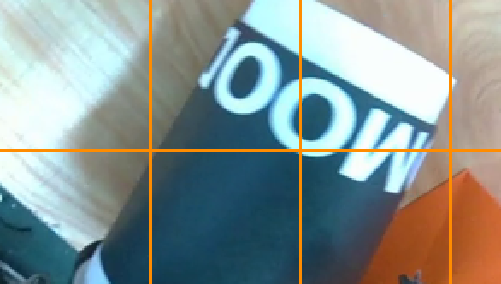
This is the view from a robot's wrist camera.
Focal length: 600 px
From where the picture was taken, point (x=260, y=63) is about 152 mm away.
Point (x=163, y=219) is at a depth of 154 mm.
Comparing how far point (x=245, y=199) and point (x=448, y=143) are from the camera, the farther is point (x=448, y=143).
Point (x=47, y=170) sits 211 mm from the camera.
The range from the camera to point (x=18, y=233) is 241 mm.
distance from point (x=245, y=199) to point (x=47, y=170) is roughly 95 mm
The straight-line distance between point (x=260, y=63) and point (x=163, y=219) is 47 mm.
